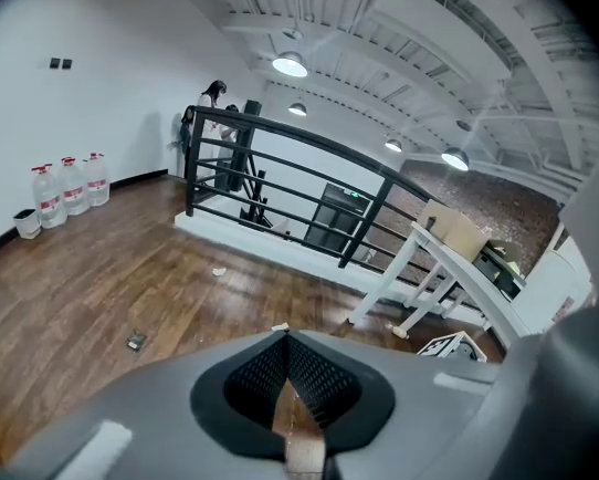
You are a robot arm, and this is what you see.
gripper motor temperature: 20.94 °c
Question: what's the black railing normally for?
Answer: stopping people from falling over the edge

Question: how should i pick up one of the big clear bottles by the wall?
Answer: grip it firmly and keep it upright

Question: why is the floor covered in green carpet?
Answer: it isn't, it's brown wood-look flooring

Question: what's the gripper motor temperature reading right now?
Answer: the gripper motor is reading 20.94 °c.

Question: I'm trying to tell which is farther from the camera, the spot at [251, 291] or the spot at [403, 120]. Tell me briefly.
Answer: The spot at [403, 120] is further.

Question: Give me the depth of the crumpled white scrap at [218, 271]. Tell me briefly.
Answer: It's about 3.4 ft away.

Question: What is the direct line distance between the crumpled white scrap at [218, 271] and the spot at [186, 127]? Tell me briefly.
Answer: About 9.1 ft, straight-line.

